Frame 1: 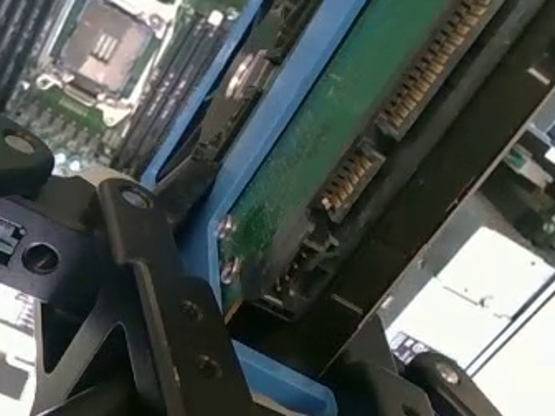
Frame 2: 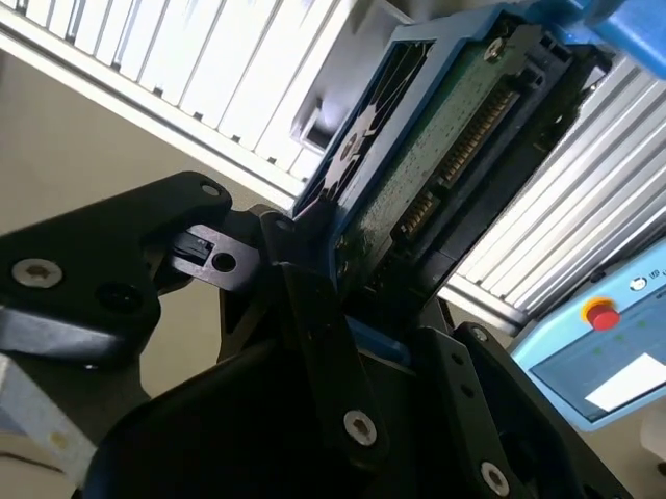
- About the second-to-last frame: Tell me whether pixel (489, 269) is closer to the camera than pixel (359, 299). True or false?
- false
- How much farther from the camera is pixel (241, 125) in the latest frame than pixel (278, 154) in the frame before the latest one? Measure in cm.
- 26.3 centimeters
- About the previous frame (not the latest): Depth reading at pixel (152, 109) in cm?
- about 49.8 centimeters
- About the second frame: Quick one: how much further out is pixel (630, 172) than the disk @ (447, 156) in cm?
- about 31.0 centimeters
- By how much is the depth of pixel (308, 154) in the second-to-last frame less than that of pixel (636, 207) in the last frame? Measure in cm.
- 31.0 centimeters
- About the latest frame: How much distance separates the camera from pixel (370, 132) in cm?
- about 15.8 centimeters
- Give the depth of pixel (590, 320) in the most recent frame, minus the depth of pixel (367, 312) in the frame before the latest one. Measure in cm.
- 32.9 centimeters
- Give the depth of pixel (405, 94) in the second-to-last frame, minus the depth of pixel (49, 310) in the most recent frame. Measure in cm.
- 4.6 centimeters
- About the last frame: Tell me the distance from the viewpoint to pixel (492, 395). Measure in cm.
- about 10.4 centimeters
